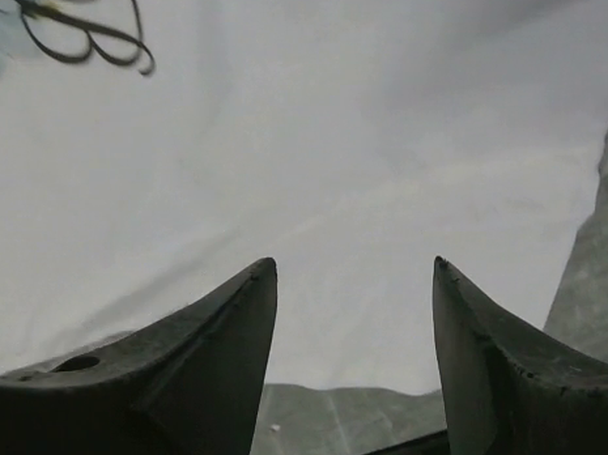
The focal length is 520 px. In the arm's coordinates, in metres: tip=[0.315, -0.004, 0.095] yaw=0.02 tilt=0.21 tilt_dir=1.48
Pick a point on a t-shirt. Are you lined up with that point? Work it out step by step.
T-shirt: at (351, 89)
Going straight down, the gripper lands at: (355, 128)
Error right in the image ~ -0.002 m
Error up in the image ~ 0.018 m
Image right, in the arm's axes = (cos(yaw), sin(yaw)) = (cos(0.02), sin(0.02)) = (1.000, 0.020)
Image up, in the arm's axes = (-sin(yaw), cos(yaw)) = (-0.020, 1.000)
Move = error right * image right + error up * image up = -0.002 * (1.000, 0.020) + 0.018 * (-0.020, 1.000) = (-0.002, 0.018) m
Goal = tip + move = (0.315, -0.004) + (-0.002, 0.018) = (0.313, 0.014) m
Length of the move = sqrt((-0.002)**2 + 0.018**2) = 0.018 m
Lined up (within 0.02 m)? 0.018 < 0.02, so yes
